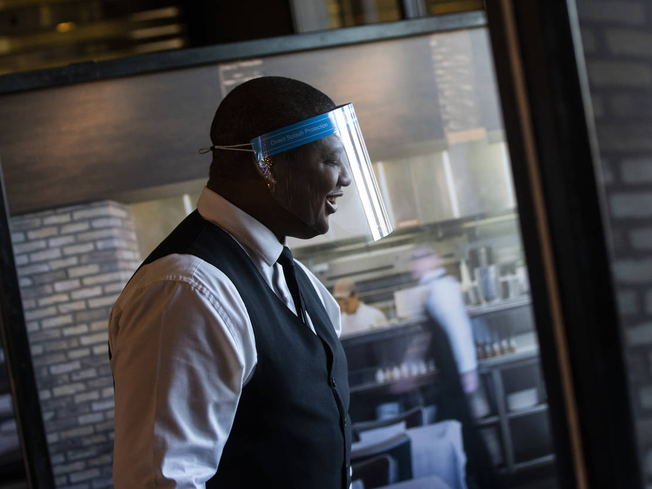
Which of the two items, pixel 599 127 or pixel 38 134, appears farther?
pixel 38 134

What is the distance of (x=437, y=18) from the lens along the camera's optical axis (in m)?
2.31

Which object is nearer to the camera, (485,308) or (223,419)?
(223,419)

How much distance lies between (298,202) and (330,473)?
0.54 metres

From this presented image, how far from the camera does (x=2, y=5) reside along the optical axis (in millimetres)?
4252

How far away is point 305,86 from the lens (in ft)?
4.65

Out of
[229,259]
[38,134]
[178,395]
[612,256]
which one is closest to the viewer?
[612,256]

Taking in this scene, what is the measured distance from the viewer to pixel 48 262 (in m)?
2.14

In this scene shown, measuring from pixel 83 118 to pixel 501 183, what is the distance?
147cm

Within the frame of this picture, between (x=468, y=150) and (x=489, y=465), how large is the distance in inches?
45.7

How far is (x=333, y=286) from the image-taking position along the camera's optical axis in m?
2.28

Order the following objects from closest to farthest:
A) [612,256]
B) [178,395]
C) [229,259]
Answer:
[612,256]
[178,395]
[229,259]

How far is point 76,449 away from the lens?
83.8 inches

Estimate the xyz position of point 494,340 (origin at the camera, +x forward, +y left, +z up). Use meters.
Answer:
(2.39, -0.62, -0.35)

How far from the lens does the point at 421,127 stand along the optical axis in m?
2.35

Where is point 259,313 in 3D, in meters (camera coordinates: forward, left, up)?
(1.18, 0.12, -0.13)

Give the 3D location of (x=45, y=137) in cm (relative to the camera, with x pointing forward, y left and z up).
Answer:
(212, 92, 35)

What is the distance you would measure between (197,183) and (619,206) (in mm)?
1857

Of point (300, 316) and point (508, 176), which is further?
point (508, 176)

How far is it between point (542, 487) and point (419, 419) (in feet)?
1.63

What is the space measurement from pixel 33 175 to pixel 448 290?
1.47m

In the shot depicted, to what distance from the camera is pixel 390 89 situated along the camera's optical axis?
232 centimetres

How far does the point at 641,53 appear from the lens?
0.50 meters
